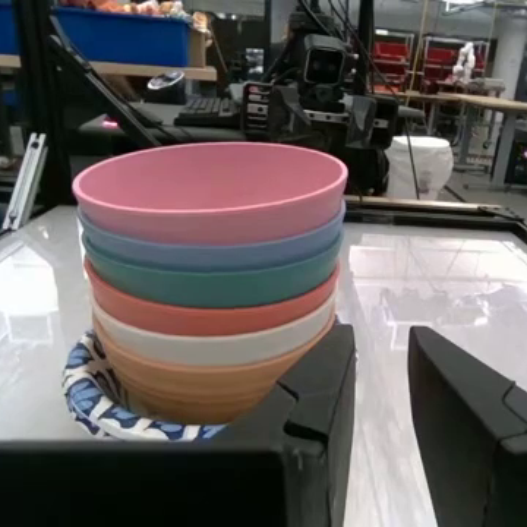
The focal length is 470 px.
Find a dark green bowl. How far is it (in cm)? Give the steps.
Position in the image: (274, 284)
Edges: (97, 272), (331, 272)
Apparent size = 331 - 97 = 234 px
True size ≈ 12.1 cm
Distance from the camera = focal length × true size / apparent size = 470 × 12.1 / 234 = 24.3 cm
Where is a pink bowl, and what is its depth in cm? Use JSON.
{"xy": [208, 192], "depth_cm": 33.5}
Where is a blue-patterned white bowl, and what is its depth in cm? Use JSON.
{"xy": [109, 415], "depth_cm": 24.5}
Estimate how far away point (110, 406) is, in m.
0.249
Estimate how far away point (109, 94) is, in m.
0.695
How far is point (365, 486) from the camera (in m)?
0.316
